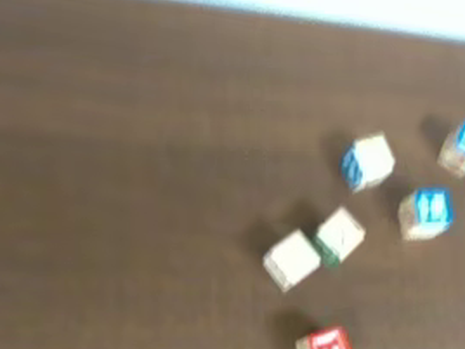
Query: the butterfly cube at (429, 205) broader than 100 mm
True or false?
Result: false
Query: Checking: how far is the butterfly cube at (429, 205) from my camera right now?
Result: 19.0 in
